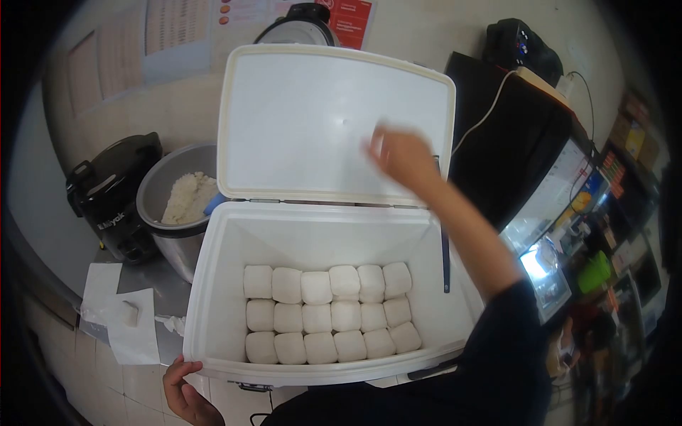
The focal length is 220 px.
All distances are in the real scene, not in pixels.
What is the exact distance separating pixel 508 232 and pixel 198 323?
47.55 inches

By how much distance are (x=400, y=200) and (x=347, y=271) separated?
20.9 centimetres

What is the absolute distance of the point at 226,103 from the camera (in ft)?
1.091

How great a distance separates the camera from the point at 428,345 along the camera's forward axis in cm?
42.4

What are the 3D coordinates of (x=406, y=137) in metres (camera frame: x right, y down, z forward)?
(0.085, -0.105, 0.263)

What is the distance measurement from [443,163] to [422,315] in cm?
36.2

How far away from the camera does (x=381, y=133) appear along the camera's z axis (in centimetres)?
29.0

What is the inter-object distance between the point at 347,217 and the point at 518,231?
36.71 inches

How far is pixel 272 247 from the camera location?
0.464 metres

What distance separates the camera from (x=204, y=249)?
31.1 cm

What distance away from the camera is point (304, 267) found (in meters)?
0.510

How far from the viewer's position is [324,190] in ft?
1.358

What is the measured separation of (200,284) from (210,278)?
0.079ft

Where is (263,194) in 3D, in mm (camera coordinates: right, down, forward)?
(-150, -45, 405)

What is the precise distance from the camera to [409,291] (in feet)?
1.769

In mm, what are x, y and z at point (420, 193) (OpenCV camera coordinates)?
(104, -33, 275)

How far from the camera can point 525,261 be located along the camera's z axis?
75.50 inches
